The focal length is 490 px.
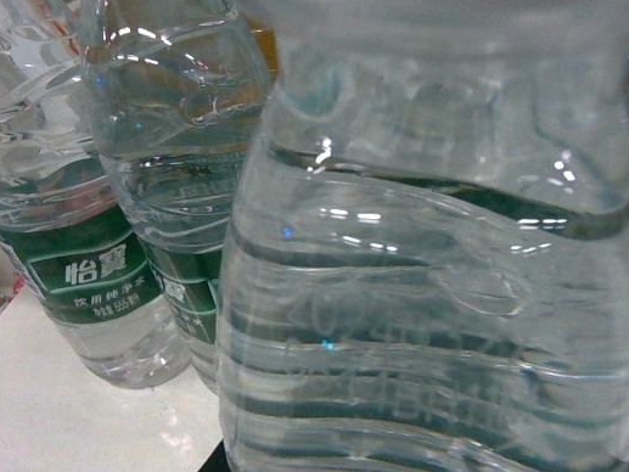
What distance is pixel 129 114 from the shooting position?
0.502 ft

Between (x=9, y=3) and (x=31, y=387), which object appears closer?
(x=9, y=3)

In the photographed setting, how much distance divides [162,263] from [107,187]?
38 mm

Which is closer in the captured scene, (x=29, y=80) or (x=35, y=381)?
(x=29, y=80)

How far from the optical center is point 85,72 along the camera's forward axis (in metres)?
0.15

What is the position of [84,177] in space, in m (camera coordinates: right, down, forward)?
(-0.084, -0.022, 0.184)

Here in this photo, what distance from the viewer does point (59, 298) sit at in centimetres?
21.2

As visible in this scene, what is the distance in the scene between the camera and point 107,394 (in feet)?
0.89

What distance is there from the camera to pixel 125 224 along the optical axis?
0.20 metres

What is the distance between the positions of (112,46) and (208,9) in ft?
0.10

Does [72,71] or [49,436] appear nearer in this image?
[72,71]

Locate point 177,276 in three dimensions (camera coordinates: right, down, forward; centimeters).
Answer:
(-5.1, 1.5, 18.4)

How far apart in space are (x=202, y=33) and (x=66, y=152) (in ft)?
0.23

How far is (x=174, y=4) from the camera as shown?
0.14 metres

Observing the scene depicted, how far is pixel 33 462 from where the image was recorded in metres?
0.24

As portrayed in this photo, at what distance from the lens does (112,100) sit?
154 mm

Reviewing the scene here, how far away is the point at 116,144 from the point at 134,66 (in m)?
0.03

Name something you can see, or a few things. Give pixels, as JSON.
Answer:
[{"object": "water", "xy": [431, 313]}]
